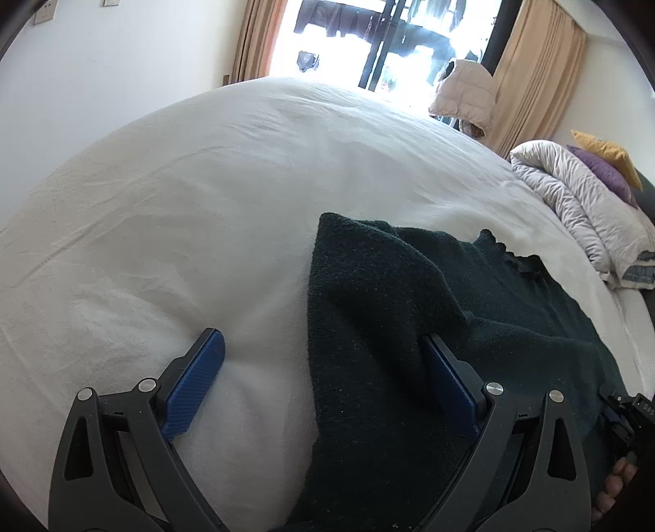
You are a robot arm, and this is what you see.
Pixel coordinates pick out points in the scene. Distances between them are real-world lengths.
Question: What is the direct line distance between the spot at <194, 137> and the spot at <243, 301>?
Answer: My estimate is 21.9 cm.

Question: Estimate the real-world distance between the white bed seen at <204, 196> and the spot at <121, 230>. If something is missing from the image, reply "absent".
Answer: Close to 6.3 cm.

